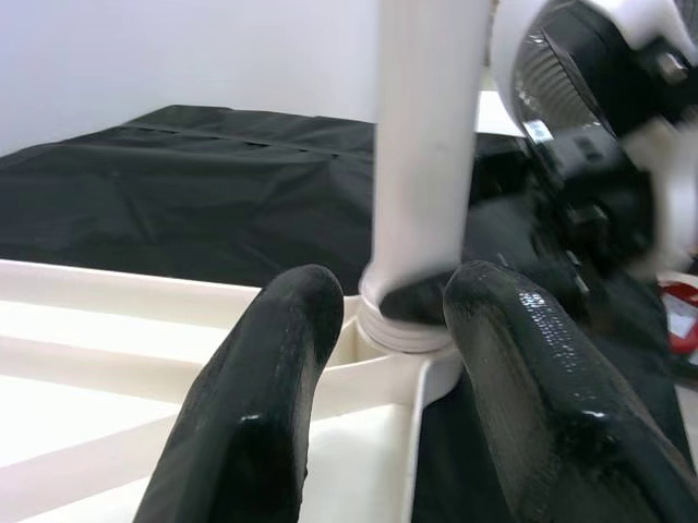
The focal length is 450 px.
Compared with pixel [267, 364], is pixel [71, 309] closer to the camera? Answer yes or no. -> no
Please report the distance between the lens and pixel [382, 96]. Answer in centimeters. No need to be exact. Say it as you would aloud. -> sixteen centimetres
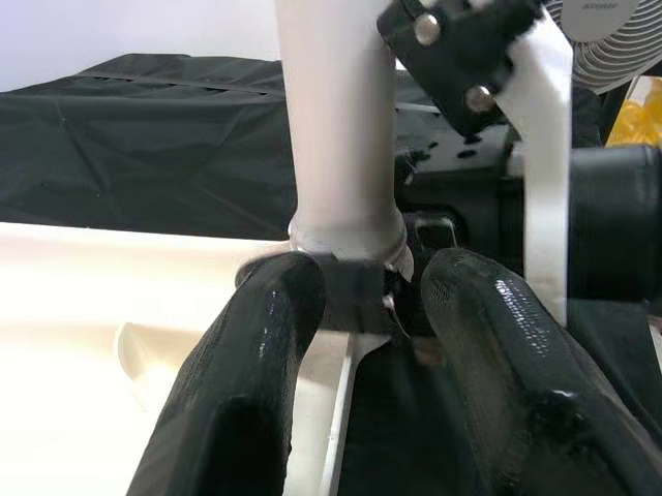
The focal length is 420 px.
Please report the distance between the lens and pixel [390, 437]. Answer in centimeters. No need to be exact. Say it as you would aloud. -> seventeen centimetres
